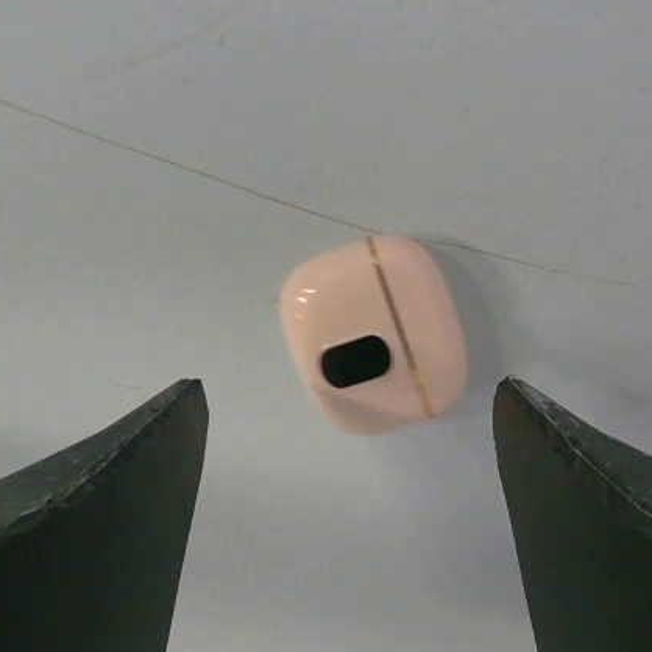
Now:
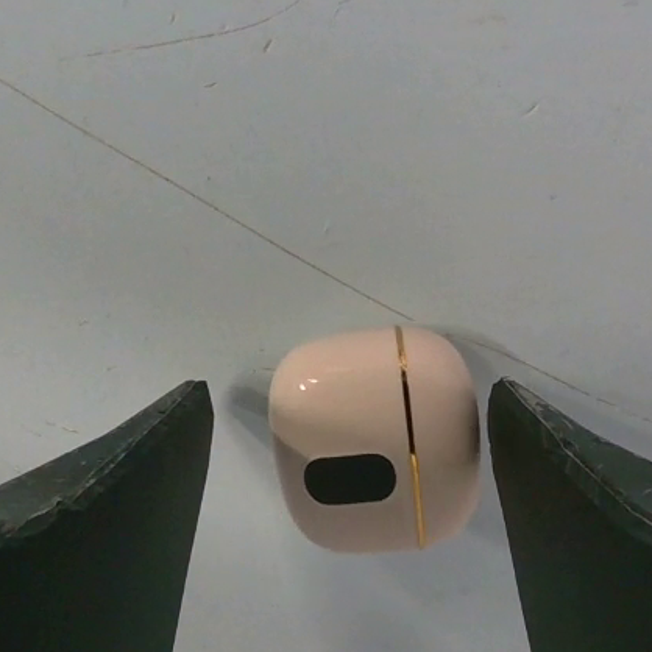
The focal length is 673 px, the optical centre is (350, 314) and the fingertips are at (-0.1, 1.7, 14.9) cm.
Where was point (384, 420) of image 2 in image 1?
[371, 307]
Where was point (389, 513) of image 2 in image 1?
[395, 387]
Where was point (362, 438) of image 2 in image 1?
[357, 325]
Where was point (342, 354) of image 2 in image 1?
[327, 264]
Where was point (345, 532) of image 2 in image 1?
[367, 414]
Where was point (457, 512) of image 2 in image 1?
[448, 375]
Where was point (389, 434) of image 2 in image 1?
[377, 317]
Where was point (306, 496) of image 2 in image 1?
[325, 385]
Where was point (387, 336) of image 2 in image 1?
[360, 244]
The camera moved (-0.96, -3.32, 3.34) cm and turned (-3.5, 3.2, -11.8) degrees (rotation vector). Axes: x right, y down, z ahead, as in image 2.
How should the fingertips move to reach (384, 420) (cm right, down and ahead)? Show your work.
Match in image 1: (371, 307)
Lens distortion: small
Without the rotation = (371, 307) rotated by (3.5, -3.2, 11.8) degrees = (339, 267)
Disparity in y = 267 - 420 = -153 px
Pixels from centre = 267 - 314 = -47 px
Depth = (focal length * move down - pixels from centre * move ahead) / disparity = (673 * (-3.32) - (-47) * 3.34) / (-153) = (-2234.36 - (-156.98)) / (-153) = -2077.38 / (-153) = 13.6 cm
Right of the camera = (x - centre x) * depth / focal length = (384 - 350) * 13.6 / 673 = 0.7 cm
Down from the camera = (y - centre y) * depth / focal length = (420 - 314) * 13.6 / 673 = 2.1 cm
Offset = (right, down, depth) - fingertips = (0.7, 2.1, 13.6) - (-0.1, 1.7, 14.9) = (0.8, 0.4, -1.3) cm
If I closed now, would that point be between the fingertips? yes
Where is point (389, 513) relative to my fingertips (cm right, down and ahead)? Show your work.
Match in image 1: (395, 387)
Lens distortion: small
Without the rotation = (395, 387) rotated by (3.5, -3.2, 11.8) degrees = (346, 350)
Disparity in y = 350 - 513 = -163 px
Pixels from centre = 350 - 314 = 36 px
Depth = (focal length * move down - pixels from centre * move ahead) / disparity = (673 * (-3.32) - 36 * 3.34) / (-163) = (-2234.36 - 120.24) / (-163) = -2354.6 / (-163) = 14.4 cm
Right of the camera = (x - centre x) * depth / focal length = (389 - 350) * 14.4 / 673 = 0.8 cm
Down from the camera = (y - centre y) * depth / focal length = (513 - 314) * 14.4 / 673 = 4.3 cm
Offset = (right, down, depth) - fingertips = (0.8, 4.3, 14.4) - (-0.1, 1.7, 14.9) = (0.9, 2.6, -0.5) cm
If I closed now, would that point be between the fingertips? maybe
